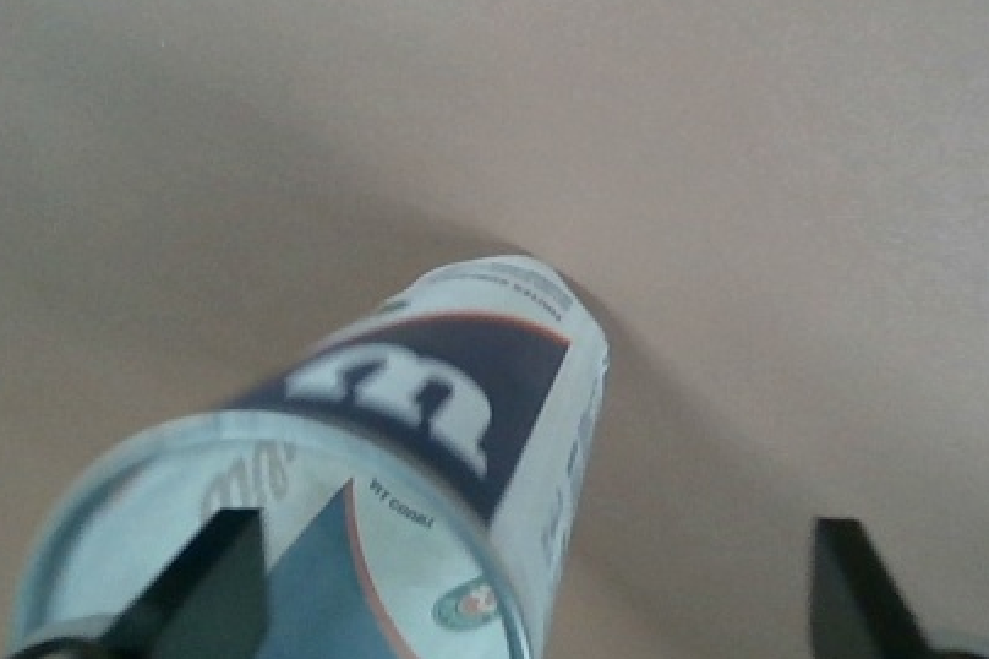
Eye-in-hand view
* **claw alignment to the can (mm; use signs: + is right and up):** [-19, 25]
